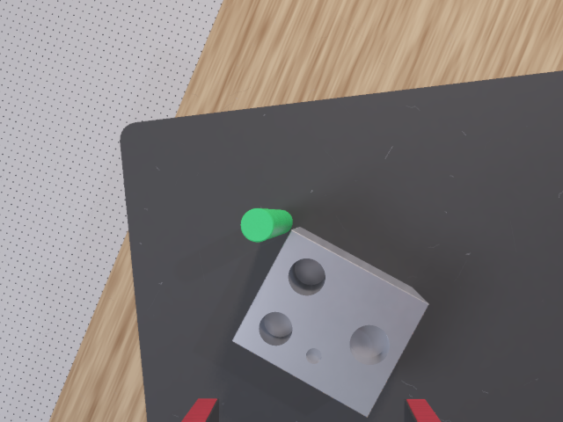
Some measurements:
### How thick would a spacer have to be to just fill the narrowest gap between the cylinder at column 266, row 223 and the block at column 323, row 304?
0.6 cm.

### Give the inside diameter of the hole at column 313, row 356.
1.0 cm.

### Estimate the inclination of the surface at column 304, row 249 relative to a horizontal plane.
0 deg.

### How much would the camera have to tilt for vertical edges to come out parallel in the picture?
81 deg.

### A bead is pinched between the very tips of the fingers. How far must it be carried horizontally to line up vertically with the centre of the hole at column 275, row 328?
2.9 cm.

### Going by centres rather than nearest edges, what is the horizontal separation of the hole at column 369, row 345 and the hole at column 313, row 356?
3.5 cm.

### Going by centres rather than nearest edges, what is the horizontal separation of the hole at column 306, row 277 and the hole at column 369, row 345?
5.7 cm.

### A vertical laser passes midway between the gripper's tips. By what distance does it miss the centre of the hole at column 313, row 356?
1.4 cm.

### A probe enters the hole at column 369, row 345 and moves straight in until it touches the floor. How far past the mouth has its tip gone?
1.2 cm.

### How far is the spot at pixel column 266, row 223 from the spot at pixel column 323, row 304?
6.7 cm.

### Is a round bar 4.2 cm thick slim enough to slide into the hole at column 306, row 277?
No.

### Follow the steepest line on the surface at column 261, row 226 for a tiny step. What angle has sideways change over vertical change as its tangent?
90 deg.

